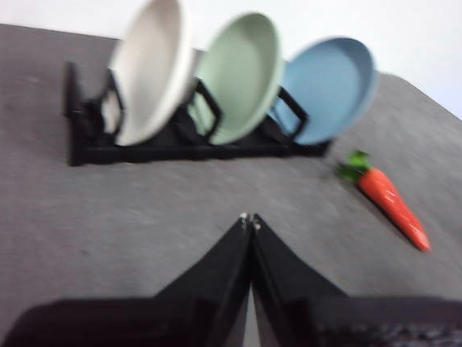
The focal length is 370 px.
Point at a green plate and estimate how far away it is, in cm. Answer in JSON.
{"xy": [239, 69], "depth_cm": 58.0}
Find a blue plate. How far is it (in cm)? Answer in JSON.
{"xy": [331, 78], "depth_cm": 63.1}
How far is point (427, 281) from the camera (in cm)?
47.5
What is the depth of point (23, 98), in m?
0.520
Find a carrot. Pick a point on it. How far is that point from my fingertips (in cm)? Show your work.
Where the fingertips would meet: pixel (249, 226), depth ≈ 13.3 cm
Carrot: pixel (371, 180), depth ≈ 57.9 cm
Ahead = object depth − fingertip depth = 57.9 − 13.3 = 44.6 cm
Right of the fingertips ≈ 19.0 cm
Down from the fingertips ≈ 1.8 cm
Straight-line distance = √(ahead² + right² + down²) = √(44.6² + 19.0² + 1.8²) = 48.5 cm
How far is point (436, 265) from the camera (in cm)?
50.4
